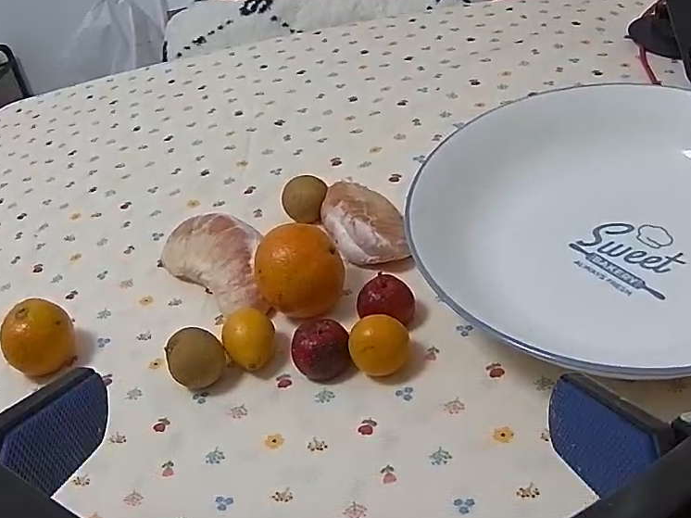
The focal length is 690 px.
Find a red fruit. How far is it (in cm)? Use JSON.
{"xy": [317, 348], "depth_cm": 28.0}
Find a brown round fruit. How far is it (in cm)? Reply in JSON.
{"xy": [194, 357], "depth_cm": 28.6}
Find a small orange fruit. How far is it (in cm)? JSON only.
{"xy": [39, 344], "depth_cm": 30.8}
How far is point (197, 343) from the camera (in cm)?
28.9
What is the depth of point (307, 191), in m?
0.37
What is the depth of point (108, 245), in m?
0.41
